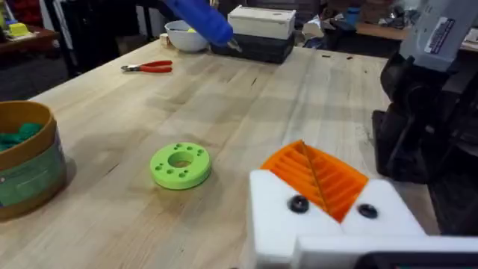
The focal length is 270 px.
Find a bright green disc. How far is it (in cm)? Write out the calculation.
Pixel: (180, 164)
Edge pixels: (150, 166), (210, 166)
Size in pixels = 210 − 150 = 60 px
Real size ≈ 8.5 cm
Distance from the camera = focal length × real size / size in pixels = 270 × 8.5 / 60 = 38.2 cm
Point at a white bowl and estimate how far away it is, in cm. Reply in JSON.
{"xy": [190, 42], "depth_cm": 80.7}
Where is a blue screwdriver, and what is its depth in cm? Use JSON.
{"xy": [203, 18], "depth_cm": 37.7}
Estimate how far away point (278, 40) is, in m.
0.781
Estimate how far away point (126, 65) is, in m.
0.758
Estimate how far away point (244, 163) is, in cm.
43.0
